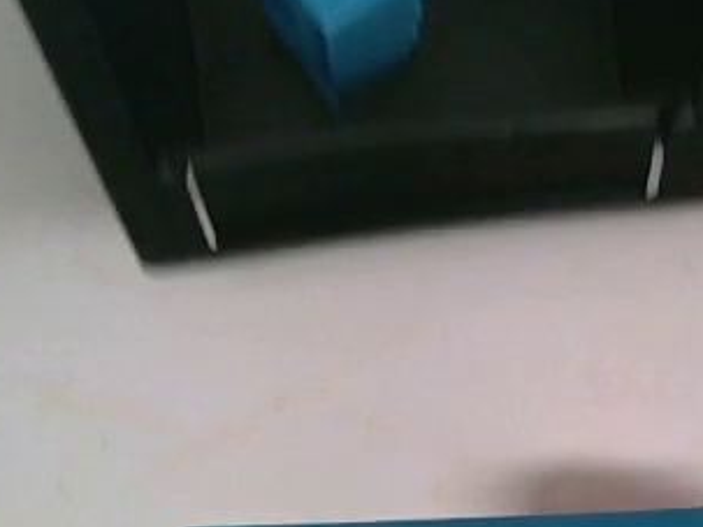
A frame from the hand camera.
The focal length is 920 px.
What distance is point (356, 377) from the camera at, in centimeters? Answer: 21.6 centimeters.
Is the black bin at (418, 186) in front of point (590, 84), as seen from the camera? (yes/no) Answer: Yes.
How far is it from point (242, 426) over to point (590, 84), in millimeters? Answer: 115 millimeters.
